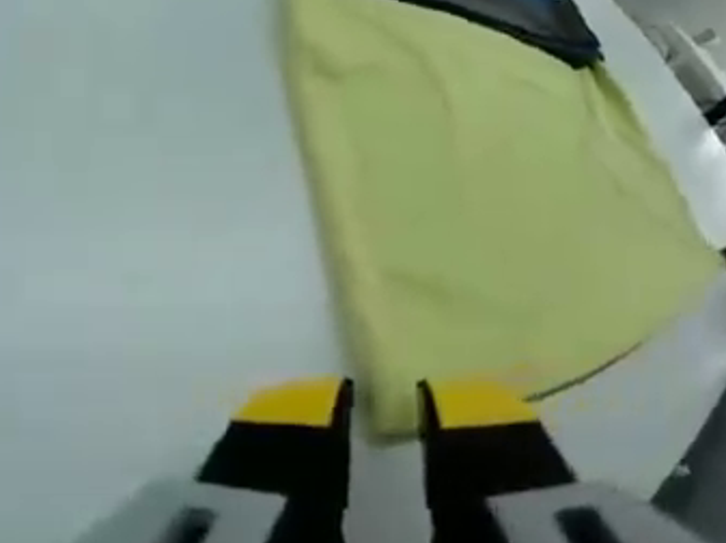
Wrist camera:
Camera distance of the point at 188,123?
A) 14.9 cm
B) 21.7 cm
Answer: A) 14.9 cm
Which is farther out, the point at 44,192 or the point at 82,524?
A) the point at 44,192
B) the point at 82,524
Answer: A) the point at 44,192
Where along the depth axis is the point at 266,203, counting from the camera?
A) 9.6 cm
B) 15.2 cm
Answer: B) 15.2 cm
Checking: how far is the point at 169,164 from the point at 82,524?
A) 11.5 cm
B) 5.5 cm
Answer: A) 11.5 cm
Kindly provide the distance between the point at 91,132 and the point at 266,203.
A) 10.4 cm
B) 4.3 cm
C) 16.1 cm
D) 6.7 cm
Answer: D) 6.7 cm
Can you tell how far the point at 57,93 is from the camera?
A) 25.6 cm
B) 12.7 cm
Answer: B) 12.7 cm
